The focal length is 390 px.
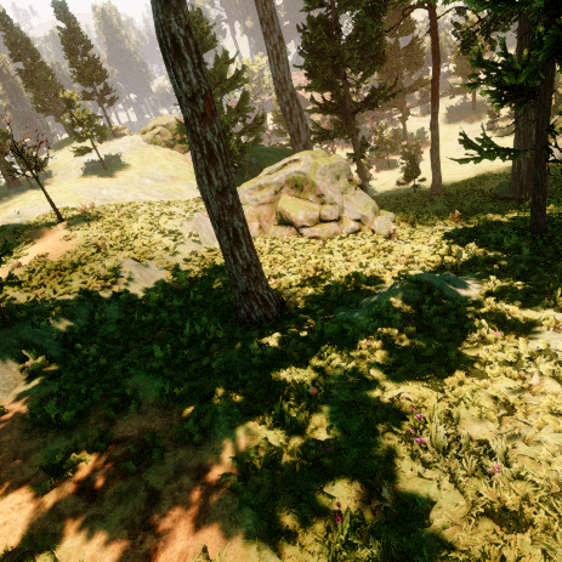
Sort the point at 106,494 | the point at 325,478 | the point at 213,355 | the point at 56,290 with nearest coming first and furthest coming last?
the point at 325,478 → the point at 106,494 → the point at 213,355 → the point at 56,290

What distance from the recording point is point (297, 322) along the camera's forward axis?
9153 millimetres

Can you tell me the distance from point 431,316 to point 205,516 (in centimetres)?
588

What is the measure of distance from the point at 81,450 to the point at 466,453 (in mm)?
5856

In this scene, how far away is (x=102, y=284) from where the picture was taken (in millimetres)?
11901

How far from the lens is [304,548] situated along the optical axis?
412 centimetres

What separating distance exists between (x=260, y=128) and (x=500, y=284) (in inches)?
1324

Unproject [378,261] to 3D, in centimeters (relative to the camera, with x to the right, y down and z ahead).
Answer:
(320, -66, 1313)

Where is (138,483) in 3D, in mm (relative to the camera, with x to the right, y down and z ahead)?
(-2052, 2907, 5482)

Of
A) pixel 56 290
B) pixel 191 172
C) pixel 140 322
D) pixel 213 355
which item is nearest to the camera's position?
pixel 213 355

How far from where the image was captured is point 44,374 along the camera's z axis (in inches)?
348

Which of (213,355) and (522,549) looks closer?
(522,549)

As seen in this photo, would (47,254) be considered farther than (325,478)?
Yes

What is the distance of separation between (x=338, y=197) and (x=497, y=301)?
10.1 meters

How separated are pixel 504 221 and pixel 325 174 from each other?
25.6 ft

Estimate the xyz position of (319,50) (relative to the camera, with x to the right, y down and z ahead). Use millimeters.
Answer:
(2982, -18232, 30838)

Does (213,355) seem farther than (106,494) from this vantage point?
Yes

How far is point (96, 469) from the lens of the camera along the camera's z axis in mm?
5963

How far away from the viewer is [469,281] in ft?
35.3

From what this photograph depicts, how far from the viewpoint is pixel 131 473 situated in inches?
223

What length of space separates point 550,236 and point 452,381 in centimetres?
1010

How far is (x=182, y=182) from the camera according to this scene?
46.8 metres

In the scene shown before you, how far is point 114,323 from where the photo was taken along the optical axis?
10.7m
